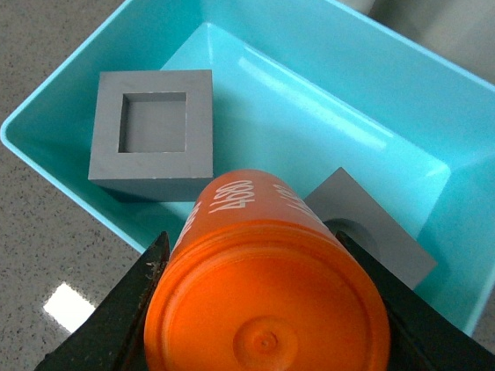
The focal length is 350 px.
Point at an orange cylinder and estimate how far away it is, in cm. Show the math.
Pixel: (265, 292)
Endpoints: (165, 270), (363, 270)
Apparent span = 363 - 165 = 198 px
True span ≈ 3.7 cm
Depth = focal length · true span / apparent span = 350 · 3.7 / 198 = 6.5 cm
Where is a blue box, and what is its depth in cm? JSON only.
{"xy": [65, 169], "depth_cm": 26.9}
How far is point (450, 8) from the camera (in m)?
0.242
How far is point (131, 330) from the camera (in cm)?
6.3
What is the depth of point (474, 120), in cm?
27.0
